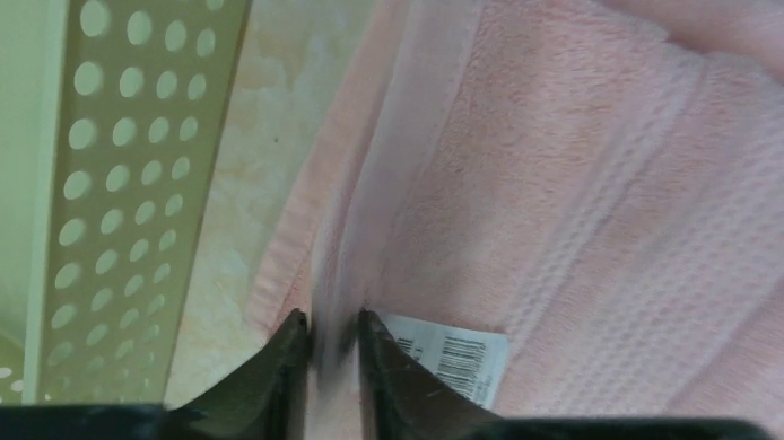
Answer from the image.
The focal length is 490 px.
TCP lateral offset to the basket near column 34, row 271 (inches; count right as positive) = -3
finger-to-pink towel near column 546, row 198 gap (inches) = 3
